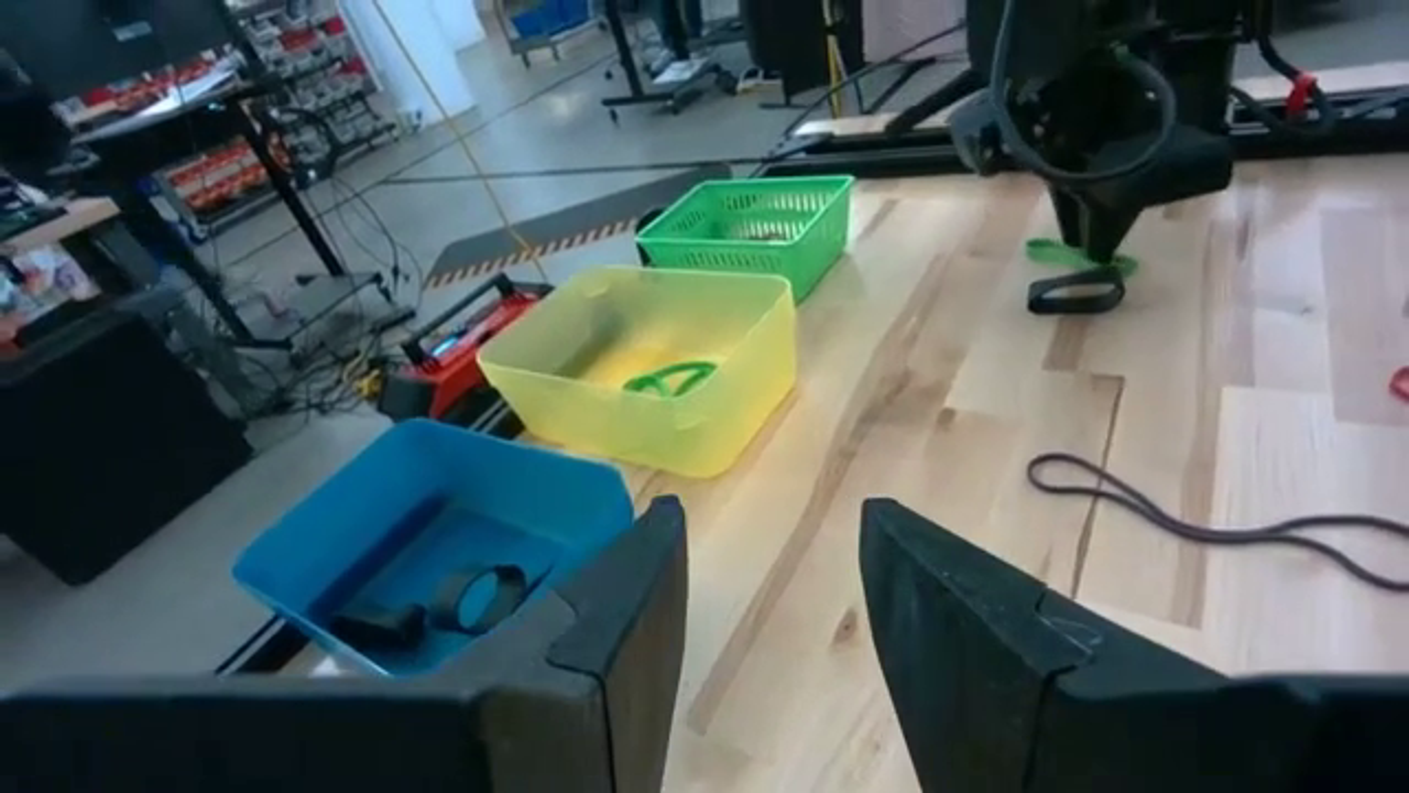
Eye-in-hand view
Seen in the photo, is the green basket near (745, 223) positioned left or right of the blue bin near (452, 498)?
Right.
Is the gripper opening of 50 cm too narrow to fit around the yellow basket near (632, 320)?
No.
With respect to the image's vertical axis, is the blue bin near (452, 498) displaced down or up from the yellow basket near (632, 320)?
Down.
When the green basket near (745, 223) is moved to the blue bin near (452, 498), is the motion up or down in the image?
Down.
